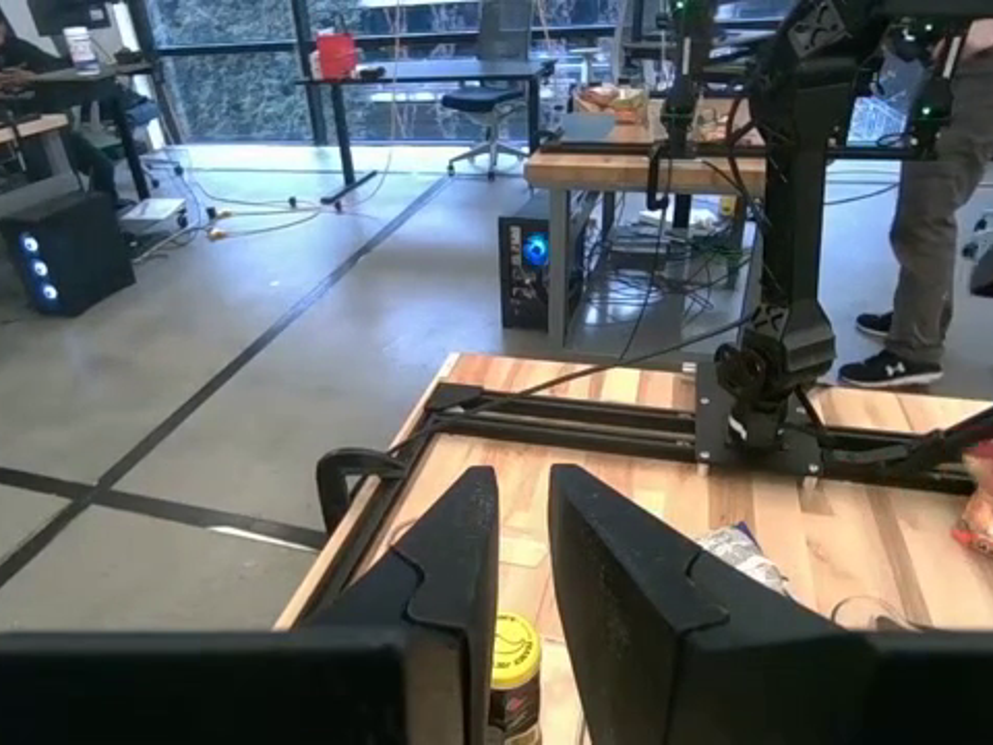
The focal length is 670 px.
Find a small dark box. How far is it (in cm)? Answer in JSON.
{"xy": [63, 239], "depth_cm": 321.6}
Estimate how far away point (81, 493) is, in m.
2.12
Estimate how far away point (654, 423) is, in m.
0.78
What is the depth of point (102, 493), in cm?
211.9
